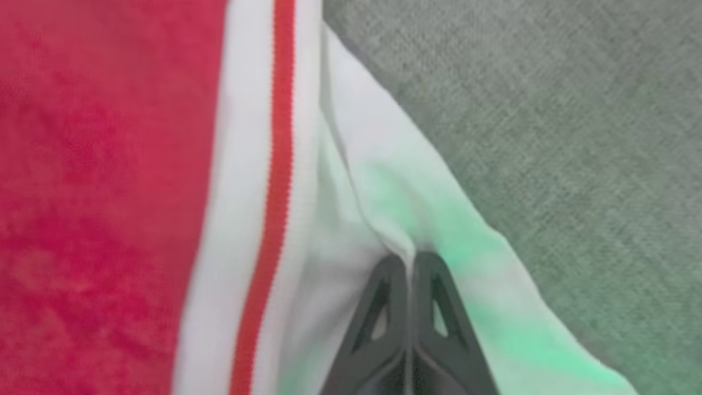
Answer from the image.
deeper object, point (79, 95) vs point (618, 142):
point (618, 142)
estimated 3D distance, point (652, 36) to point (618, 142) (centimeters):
3.1
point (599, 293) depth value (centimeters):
12.4
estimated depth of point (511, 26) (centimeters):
12.7
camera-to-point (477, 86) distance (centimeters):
12.6
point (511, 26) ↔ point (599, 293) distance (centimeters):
7.0
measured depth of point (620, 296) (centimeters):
12.3
